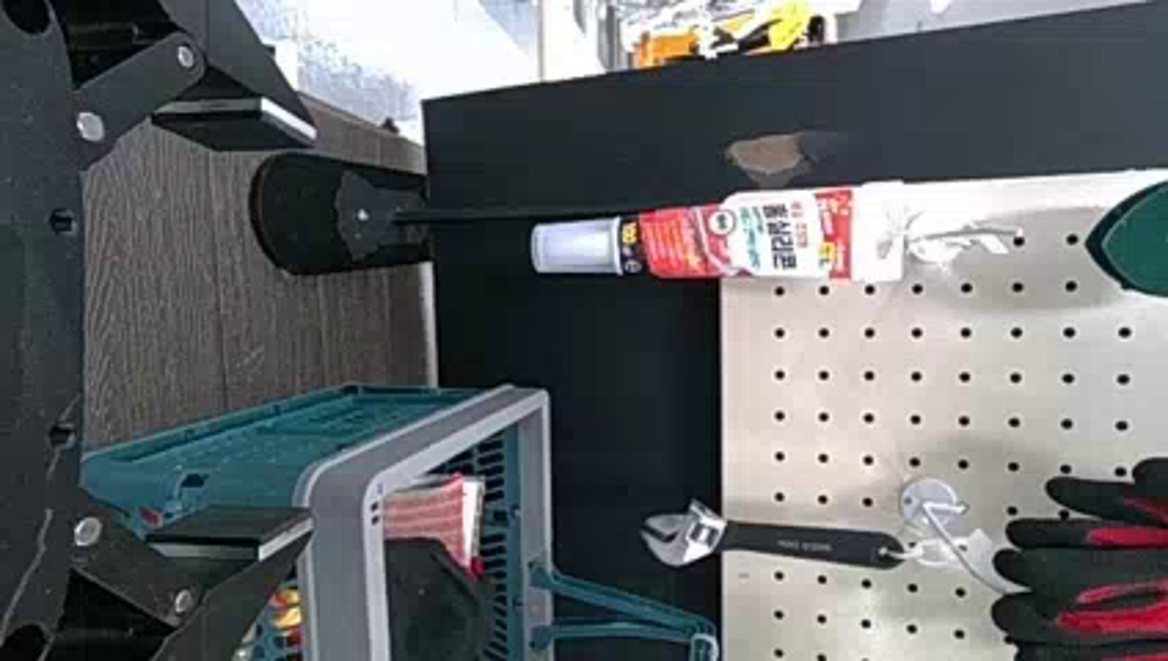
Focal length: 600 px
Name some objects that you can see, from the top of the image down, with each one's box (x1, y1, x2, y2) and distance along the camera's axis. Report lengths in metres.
- yellow and black tool: [636, 0, 824, 69], 3.178 m
- black object: [424, 3, 1168, 218], 0.402 m
- black object: [251, 154, 432, 275], 0.392 m
- white pegboard: [722, 171, 1168, 661], 0.383 m
- red and white sealant tube: [532, 185, 909, 281], 0.323 m
- clear plastic hook: [906, 223, 1022, 264], 0.383 m
- teal and gray basket: [83, 386, 716, 661], 0.239 m
- black and red glove: [992, 460, 1168, 661], 0.271 m
- red and white packet: [383, 474, 482, 573], 0.375 m
- adjustable wrench: [642, 501, 904, 570], 0.359 m
- black object: [716, 523, 904, 570], 0.340 m
- black object: [386, 540, 493, 661], 0.358 m

